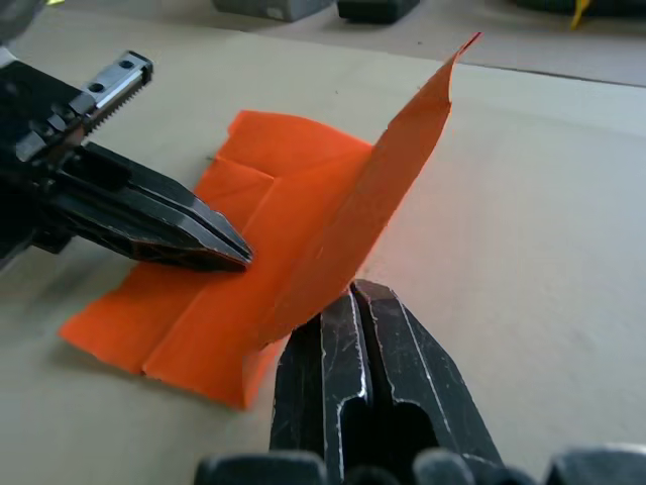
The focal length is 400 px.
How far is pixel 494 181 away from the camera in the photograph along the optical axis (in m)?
0.160

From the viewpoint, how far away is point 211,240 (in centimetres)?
14.4

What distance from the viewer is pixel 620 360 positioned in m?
0.104

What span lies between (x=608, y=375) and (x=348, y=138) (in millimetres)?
137

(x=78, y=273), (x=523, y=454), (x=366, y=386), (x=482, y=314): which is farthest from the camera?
(x=78, y=273)

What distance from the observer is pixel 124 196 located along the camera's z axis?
143mm

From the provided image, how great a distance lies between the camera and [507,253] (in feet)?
0.439

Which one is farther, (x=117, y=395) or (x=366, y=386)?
(x=117, y=395)

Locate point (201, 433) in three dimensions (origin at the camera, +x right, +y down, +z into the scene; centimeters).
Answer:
(-3.4, 5.4, 10.9)

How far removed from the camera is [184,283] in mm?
151

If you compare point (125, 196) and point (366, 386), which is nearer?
point (366, 386)

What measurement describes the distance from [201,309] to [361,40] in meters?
0.244

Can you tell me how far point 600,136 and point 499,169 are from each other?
53mm

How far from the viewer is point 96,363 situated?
131 millimetres

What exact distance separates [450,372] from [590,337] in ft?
0.228

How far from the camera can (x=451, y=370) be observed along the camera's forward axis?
0.217ft

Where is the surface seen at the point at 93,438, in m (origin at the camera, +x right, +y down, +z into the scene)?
(-0.065, 0.056, 0.111)

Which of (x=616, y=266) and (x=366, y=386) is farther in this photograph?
(x=616, y=266)

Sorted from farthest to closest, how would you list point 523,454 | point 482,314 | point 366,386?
point 482,314
point 523,454
point 366,386

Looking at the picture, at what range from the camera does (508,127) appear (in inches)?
7.32

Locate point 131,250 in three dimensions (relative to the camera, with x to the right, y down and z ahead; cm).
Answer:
(-7.2, 0.4, 14.9)

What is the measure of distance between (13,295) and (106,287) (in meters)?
0.038

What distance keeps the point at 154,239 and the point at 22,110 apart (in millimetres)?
56
